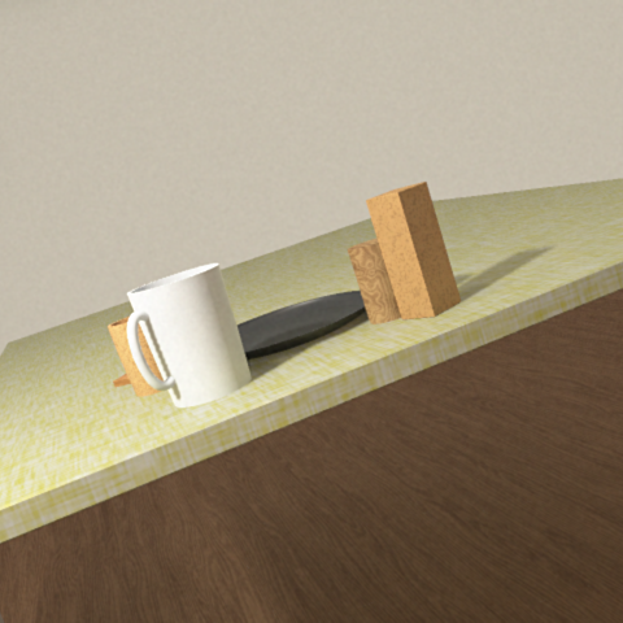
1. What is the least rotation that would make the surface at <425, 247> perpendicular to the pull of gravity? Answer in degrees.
90°
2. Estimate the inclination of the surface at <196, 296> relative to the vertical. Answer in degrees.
2°
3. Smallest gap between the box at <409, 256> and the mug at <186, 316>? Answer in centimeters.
17.0 cm
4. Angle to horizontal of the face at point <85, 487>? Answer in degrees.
90°
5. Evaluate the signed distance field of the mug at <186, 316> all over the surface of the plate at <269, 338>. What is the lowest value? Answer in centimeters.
2.8 cm
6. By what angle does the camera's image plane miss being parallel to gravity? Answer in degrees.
9°
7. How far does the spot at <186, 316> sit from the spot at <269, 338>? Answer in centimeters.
23.7 cm
